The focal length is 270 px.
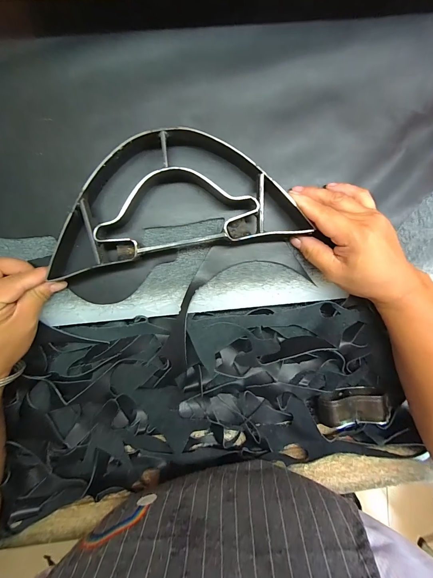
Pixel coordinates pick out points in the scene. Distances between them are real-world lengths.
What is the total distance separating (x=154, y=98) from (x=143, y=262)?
0.17 meters

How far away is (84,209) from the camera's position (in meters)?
0.26

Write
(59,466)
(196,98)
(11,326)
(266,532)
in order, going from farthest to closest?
(59,466)
(196,98)
(11,326)
(266,532)

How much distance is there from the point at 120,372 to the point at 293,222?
0.857 feet

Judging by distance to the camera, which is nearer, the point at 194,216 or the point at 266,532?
the point at 266,532

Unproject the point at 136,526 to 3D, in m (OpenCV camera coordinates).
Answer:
(-0.060, 0.178, 0.206)

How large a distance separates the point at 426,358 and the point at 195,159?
30.1cm

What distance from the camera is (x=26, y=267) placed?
0.27 m

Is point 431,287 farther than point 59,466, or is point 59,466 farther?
point 59,466

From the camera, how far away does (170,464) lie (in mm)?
329

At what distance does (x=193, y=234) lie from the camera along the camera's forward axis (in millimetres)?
304

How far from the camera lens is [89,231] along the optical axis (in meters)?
0.26

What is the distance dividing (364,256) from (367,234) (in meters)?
0.02

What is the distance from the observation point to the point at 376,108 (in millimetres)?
299

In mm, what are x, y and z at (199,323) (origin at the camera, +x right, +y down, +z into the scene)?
(-19, 39, 314)

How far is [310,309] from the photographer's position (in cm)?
33.0

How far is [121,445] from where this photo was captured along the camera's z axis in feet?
1.08

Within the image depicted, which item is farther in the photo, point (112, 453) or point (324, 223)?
point (112, 453)

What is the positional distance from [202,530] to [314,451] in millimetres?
180

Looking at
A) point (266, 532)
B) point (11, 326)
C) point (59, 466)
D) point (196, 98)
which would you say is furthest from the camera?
point (59, 466)

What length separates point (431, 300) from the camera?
10.44 inches

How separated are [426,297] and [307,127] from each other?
210 millimetres

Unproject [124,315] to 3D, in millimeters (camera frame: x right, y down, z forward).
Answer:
(-102, 29, 304)
